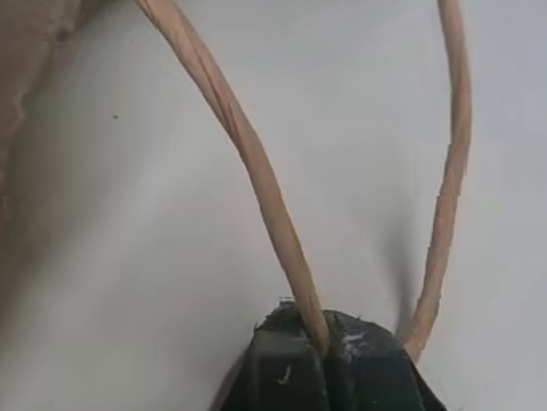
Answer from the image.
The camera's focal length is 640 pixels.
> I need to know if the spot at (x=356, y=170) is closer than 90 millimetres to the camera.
No
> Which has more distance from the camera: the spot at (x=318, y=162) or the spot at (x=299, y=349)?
The spot at (x=318, y=162) is the farther one.
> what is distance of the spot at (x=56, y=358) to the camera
92 millimetres from the camera.
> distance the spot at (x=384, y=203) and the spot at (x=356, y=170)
Approximately 9 millimetres.
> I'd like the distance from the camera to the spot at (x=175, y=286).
It's roughly 104 millimetres from the lens.
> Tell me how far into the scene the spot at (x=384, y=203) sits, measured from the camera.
Approximately 121 millimetres.
